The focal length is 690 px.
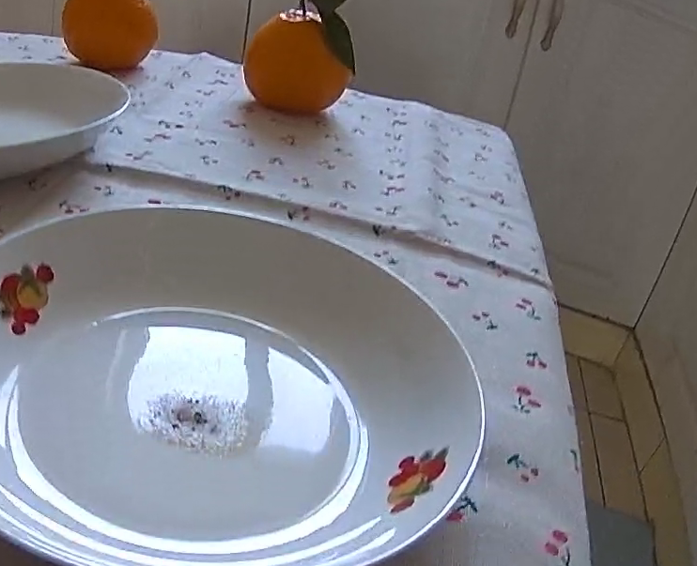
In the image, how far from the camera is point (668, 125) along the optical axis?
1.14 m

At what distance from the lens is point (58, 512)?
0.17 meters

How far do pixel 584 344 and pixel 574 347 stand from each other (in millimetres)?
24

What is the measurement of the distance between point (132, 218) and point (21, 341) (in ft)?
0.23

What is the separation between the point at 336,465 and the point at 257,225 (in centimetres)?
11.2

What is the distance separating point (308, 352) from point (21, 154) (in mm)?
184

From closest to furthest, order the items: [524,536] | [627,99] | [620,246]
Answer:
[524,536], [627,99], [620,246]

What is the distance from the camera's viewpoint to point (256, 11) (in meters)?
1.16

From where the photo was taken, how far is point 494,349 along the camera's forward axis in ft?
1.02

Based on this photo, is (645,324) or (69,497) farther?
(645,324)

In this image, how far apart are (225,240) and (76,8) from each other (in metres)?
0.37

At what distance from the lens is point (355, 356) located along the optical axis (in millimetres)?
258

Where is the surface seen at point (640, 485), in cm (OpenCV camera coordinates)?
(52.2, 32.1, 111.4)

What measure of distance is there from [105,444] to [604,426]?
3.905 feet

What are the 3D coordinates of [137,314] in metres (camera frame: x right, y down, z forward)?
(-0.080, 0.011, 0.259)

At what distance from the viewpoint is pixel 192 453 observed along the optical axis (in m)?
0.21

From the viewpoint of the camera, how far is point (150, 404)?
22.2 centimetres

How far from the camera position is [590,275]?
1314 millimetres

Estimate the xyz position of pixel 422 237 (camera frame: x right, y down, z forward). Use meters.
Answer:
(0.041, -0.026, 0.389)

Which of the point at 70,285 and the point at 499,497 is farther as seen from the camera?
the point at 70,285

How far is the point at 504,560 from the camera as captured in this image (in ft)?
0.68

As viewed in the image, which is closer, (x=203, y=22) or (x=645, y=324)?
(x=203, y=22)

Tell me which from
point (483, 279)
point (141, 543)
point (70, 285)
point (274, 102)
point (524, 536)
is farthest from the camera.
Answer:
point (274, 102)
